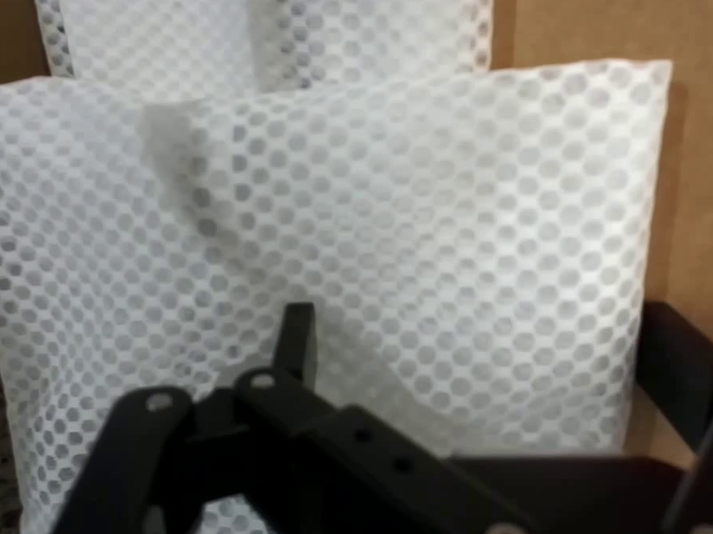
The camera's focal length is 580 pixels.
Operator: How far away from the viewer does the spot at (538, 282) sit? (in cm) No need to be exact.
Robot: 14
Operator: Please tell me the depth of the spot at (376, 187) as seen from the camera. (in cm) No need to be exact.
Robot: 15
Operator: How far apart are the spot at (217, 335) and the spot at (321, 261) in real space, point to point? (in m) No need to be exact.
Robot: 0.04
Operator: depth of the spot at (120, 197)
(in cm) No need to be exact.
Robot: 16
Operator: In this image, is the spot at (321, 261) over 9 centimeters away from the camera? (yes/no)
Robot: Yes
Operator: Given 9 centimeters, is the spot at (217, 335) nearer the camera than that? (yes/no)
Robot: No
